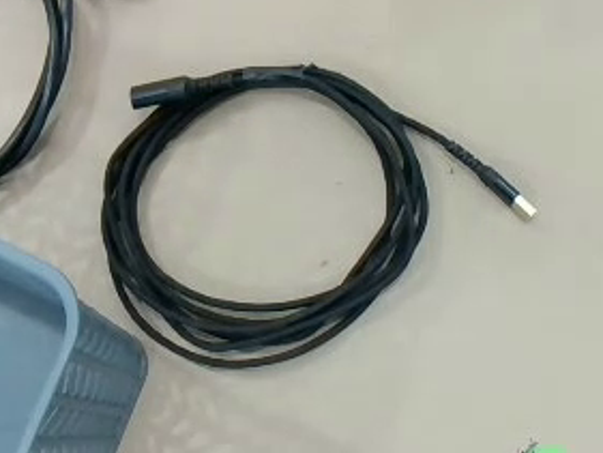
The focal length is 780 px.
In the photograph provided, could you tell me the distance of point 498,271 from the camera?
390mm

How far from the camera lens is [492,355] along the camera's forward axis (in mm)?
379

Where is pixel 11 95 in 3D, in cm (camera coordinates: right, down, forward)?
(-17.4, -8.0, 44.3)

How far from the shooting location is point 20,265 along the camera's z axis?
0.278 metres

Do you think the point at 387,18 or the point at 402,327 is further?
the point at 387,18

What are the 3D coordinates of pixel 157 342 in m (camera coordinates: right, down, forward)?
(-0.074, 0.059, 0.391)

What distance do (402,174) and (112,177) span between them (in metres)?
0.154

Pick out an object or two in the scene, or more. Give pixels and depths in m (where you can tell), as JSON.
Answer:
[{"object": "bare table", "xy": [475, 1], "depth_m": 0.431}, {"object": "USB cable", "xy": [258, 335]}]

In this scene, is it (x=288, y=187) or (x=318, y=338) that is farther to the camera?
(x=288, y=187)

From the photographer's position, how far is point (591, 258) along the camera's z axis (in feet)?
1.271

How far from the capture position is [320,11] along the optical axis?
1.434 feet

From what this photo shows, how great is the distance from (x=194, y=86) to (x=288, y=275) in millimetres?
112

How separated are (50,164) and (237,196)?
11.2 cm

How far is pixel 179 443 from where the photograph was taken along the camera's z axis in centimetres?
38.1

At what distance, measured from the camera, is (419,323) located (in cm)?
38.7

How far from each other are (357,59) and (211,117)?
0.087 m

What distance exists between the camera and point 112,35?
446mm
